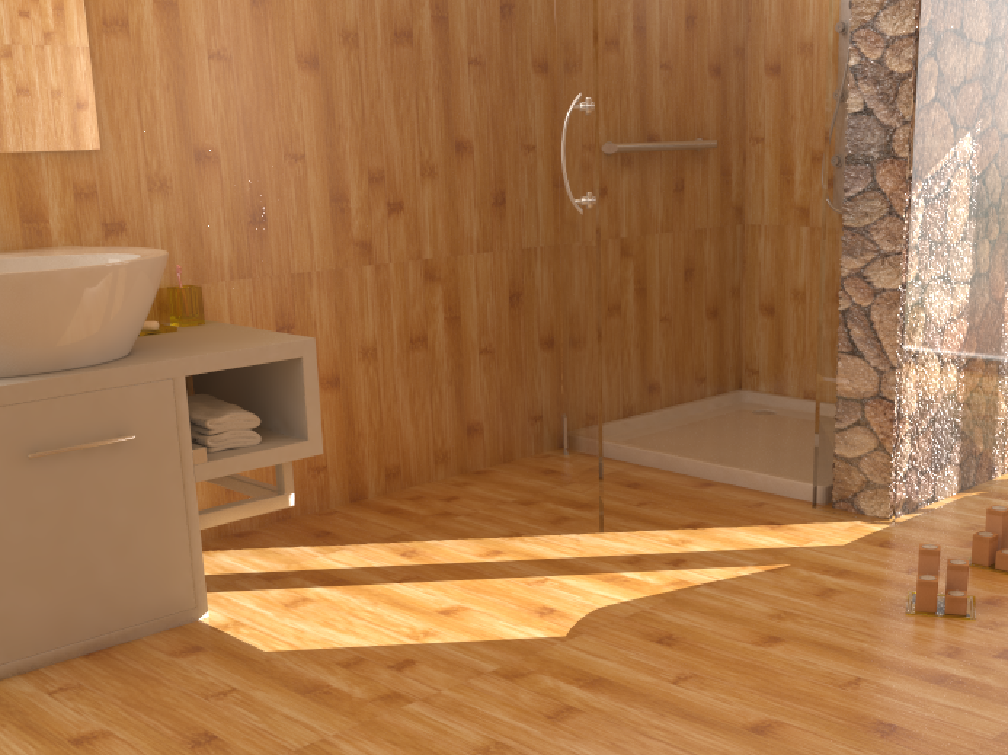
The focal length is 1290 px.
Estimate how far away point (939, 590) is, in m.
2.69
